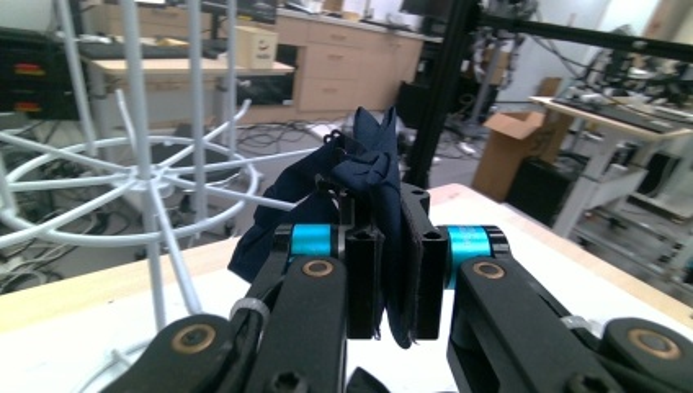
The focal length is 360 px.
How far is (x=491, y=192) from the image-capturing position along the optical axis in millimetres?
2334

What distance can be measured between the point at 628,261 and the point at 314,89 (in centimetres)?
246.6

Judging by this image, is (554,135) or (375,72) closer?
(554,135)

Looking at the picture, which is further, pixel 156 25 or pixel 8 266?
pixel 156 25

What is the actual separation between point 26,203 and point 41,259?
0.784 feet

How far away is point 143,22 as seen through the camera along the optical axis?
77.26 inches

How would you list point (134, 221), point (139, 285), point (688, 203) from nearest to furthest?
point (139, 285), point (134, 221), point (688, 203)

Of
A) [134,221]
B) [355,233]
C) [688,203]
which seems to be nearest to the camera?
[355,233]

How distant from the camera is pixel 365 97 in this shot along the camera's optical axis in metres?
3.335

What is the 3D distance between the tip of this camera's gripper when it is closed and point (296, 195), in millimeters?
63

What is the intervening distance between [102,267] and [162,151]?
493mm

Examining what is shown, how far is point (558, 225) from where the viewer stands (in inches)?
77.75

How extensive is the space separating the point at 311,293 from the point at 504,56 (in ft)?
13.503

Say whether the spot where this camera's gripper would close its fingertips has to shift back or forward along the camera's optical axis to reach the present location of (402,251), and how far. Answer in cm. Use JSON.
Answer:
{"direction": "back", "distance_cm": 2.1}

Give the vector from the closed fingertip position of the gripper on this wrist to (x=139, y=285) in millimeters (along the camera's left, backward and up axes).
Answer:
(231, -263, -88)

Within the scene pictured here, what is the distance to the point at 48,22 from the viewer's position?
2146mm

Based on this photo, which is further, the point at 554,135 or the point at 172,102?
the point at 554,135

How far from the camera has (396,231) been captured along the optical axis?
9.4cm

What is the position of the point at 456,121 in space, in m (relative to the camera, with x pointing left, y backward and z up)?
(-1.158, -3.734, 0.781)

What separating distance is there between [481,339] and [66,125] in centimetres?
282.1

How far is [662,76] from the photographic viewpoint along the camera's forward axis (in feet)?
4.781

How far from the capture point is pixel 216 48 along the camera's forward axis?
1.616m

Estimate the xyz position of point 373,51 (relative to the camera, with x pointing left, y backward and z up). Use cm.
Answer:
(-23.7, -315.1, 128.5)

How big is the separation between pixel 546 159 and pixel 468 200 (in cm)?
197.1

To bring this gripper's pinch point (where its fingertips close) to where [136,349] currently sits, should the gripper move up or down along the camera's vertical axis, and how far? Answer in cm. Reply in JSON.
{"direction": "down", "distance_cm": 12.5}

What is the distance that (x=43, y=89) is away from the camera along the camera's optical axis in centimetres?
206.1

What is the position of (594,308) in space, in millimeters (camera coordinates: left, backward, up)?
(-330, -470, -150)
